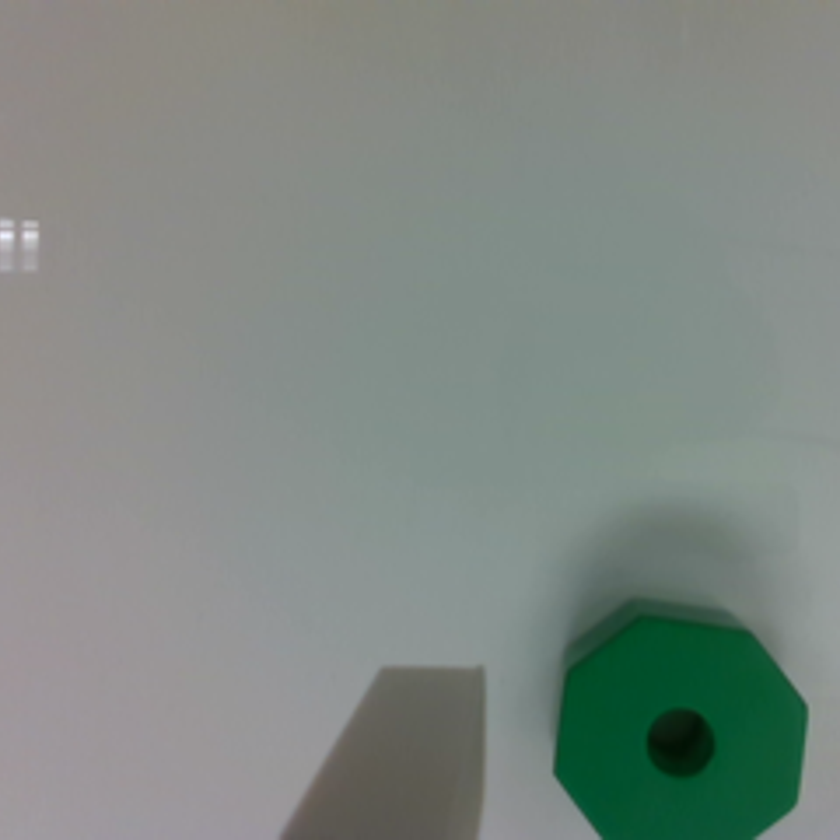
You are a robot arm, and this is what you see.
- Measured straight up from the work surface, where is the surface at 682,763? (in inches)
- roughly 0.8 in
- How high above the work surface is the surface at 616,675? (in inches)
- roughly 1.0 in
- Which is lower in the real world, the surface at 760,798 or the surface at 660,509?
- the surface at 660,509
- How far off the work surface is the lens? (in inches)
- roughly 11.1 in
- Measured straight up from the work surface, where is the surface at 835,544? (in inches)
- roughly 0.0 in
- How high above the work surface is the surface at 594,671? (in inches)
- roughly 1.0 in
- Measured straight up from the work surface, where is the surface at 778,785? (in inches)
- roughly 1.1 in
